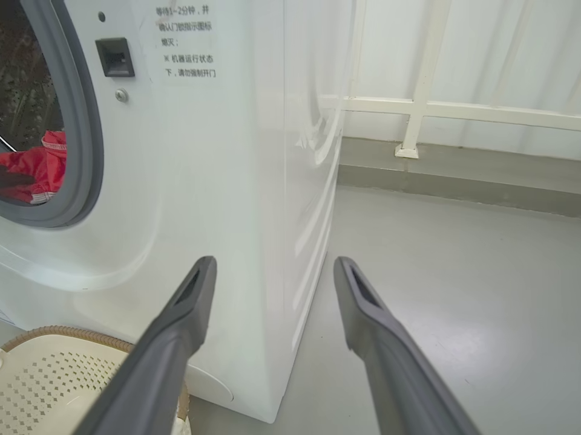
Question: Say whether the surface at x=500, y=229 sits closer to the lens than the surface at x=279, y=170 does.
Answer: no

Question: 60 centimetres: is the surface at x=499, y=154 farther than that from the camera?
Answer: yes

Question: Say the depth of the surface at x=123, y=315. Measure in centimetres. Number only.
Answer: 32.2

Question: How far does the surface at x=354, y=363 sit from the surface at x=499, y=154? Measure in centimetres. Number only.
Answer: 85.6

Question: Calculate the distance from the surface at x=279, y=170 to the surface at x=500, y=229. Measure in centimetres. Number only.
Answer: 81.5

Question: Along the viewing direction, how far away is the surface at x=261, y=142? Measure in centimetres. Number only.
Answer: 16.1

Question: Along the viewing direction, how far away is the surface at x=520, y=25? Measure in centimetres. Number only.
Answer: 75.7

